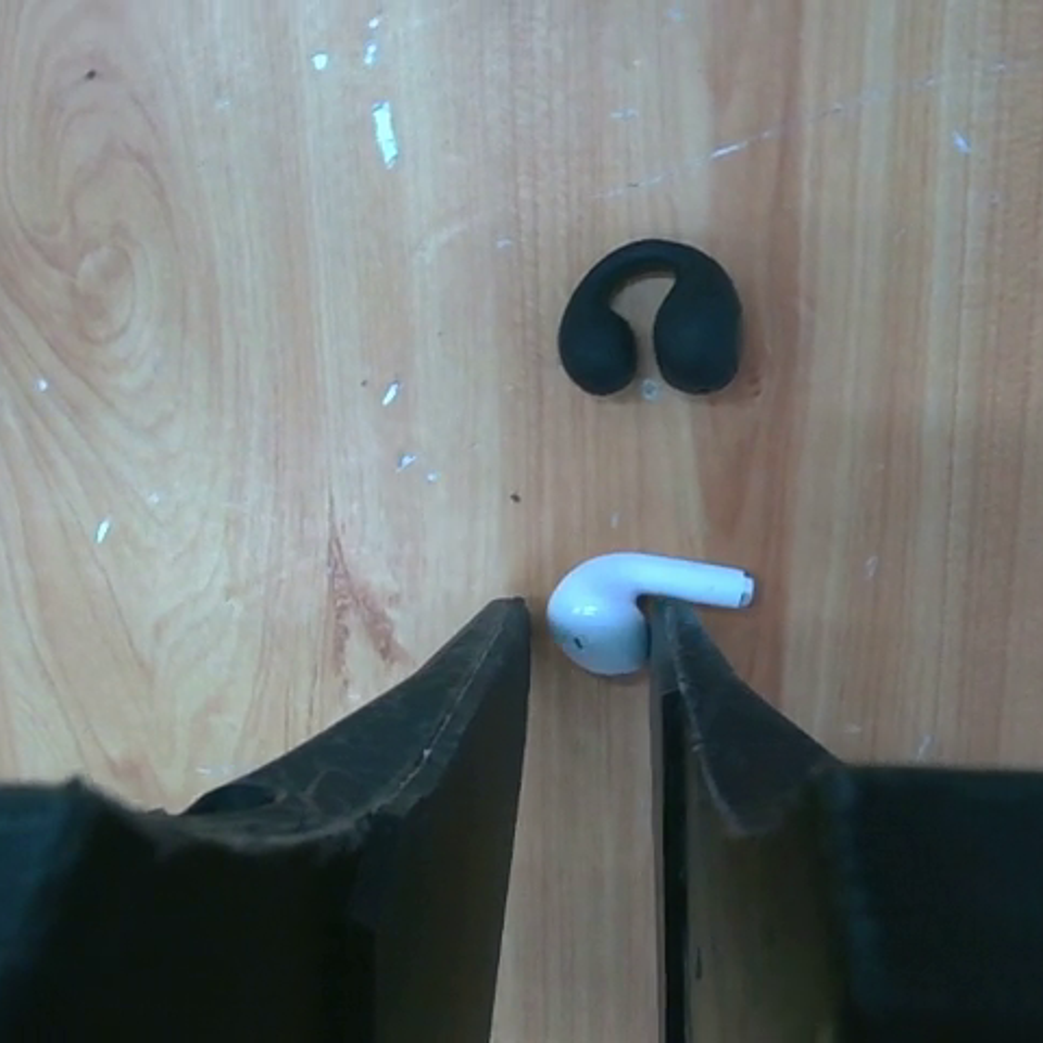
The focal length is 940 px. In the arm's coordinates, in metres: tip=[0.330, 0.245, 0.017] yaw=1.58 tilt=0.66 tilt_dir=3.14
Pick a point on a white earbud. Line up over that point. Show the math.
White earbud: pixel (594, 618)
Going straight down, the gripper lands at: (577, 628)
Error right in the picture: about 0.003 m
Error up in the picture: about 0.002 m
Picture right, in the arm's axes = (cos(yaw), sin(yaw)) = (cos(1.58), sin(1.58)) = (-0.009, 1.000)
Picture up, in the arm's axes = (-sin(yaw), cos(yaw)) = (-1.000, -0.009)
Move = error right * picture right + error up * picture up = 0.003 * (-0.009, 1.000) + 0.002 * (-1.000, -0.009) = (-0.002, 0.003) m
New position = tip + move = (0.330, 0.245) + (-0.002, 0.003) = (0.328, 0.248) m
Distance to move = sqrt((-0.002)^2 + 0.003^2) = 0.004 m
Already lined up (within 0.02 m)? 0.004 < 0.02, so yes
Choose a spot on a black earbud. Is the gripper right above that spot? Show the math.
Black earbud: pixel (696, 316)
Going straight down, the gripper lands at: (577, 628)
Error right in the picture: about 0.018 m
Error up in the picture: about 0.049 m
Picture right, in the arm's axes = (cos(yaw), sin(yaw)) = (cos(1.58), sin(1.58)) = (-0.009, 1.000)
Picture up, in the arm's axes = (-sin(yaw), cos(yaw)) = (-1.000, -0.009)
Move = error right * picture right + error up * picture up = 0.018 * (-0.009, 1.000) + 0.049 * (-1.000, -0.009) = (-0.049, 0.018) m
New position = tip + move = (0.330, 0.245) + (-0.049, 0.018) = (0.281, 0.263) m
Distance to move = sqrt((-0.049)^2 + 0.018^2) = 0.052 m
Lined up (within 0.02 m)? 0.052 >= 0.02, so no
